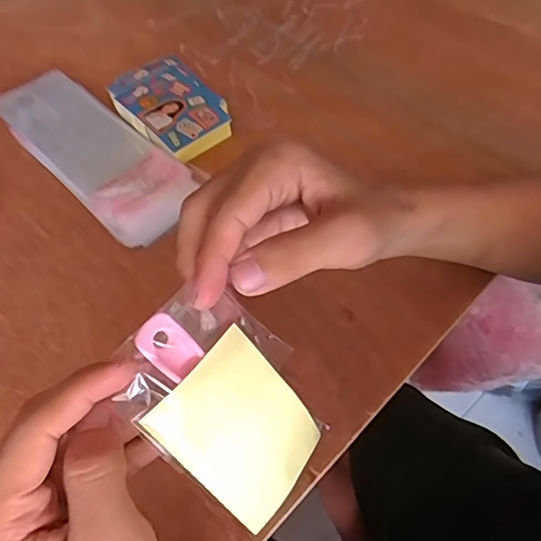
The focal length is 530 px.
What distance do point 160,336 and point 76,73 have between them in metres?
0.423

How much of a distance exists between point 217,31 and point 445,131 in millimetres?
277

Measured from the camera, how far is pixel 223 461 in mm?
246

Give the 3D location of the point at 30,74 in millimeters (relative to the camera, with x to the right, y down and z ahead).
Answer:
(-251, -205, 553)

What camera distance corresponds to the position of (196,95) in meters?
0.458

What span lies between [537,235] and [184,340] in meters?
0.235

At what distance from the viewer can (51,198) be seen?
445mm

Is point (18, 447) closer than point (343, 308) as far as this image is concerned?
Yes

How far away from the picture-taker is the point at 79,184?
0.446 m

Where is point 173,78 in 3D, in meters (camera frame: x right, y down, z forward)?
(-0.087, -0.173, 0.474)

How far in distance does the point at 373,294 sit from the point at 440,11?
0.393 m

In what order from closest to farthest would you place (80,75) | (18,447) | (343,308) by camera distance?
1. (18,447)
2. (343,308)
3. (80,75)

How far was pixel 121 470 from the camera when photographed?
0.192 meters

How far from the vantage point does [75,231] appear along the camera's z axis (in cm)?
42.4

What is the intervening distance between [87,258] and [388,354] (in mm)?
238

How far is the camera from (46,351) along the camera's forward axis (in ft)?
1.197

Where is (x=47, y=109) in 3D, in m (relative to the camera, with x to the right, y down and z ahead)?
(-0.207, -0.149, 0.491)

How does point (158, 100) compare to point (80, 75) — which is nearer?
point (158, 100)

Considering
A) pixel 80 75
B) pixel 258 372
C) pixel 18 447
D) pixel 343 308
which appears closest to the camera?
pixel 18 447

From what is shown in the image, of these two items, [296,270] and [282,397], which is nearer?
[296,270]

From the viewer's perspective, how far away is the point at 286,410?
260mm

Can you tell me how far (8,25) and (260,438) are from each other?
1.912 ft

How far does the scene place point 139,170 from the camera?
1.472ft
